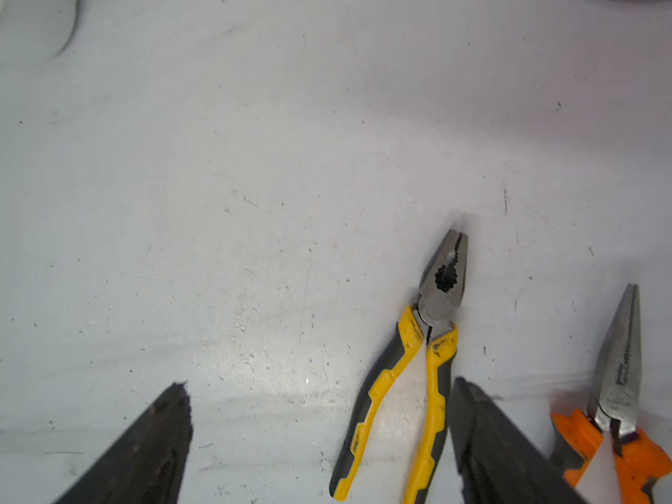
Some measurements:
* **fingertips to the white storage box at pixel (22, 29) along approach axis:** 0.21m
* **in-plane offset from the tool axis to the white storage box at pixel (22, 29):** left 0.21m; up 0.07m
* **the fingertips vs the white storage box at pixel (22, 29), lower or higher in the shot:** lower
